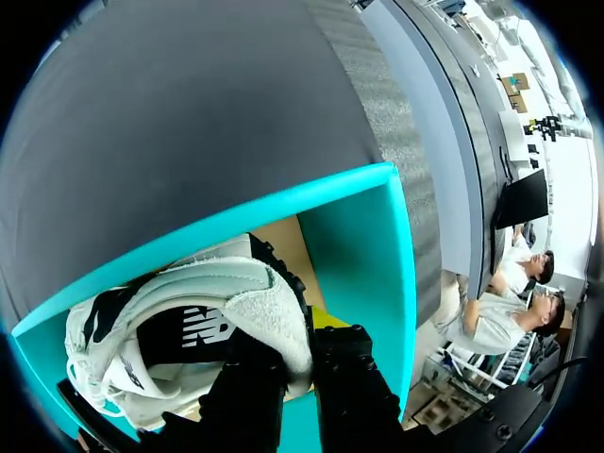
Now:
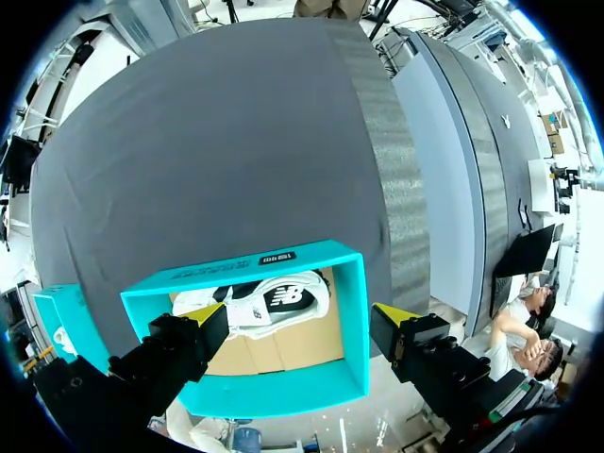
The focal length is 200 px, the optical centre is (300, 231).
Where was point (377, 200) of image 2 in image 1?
[358, 123]
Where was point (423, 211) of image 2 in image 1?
[419, 145]
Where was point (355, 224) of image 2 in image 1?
[331, 158]
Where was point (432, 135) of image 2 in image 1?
[399, 79]
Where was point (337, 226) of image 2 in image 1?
[301, 162]
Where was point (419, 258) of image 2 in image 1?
[426, 208]
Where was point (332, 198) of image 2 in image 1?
[287, 118]
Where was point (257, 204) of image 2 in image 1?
[158, 146]
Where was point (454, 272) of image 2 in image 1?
[445, 230]
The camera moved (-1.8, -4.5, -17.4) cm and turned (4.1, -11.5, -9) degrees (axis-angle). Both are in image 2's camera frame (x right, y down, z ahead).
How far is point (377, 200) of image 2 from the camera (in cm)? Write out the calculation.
Match in image 1: (358, 123)
Lens distortion: too large to triangulate
Estimated depth ≈ 38.5 cm
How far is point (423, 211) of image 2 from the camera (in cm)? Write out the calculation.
Match in image 1: (419, 145)
Lens distortion: too large to triangulate
Estimated depth ≈ 40.8 cm
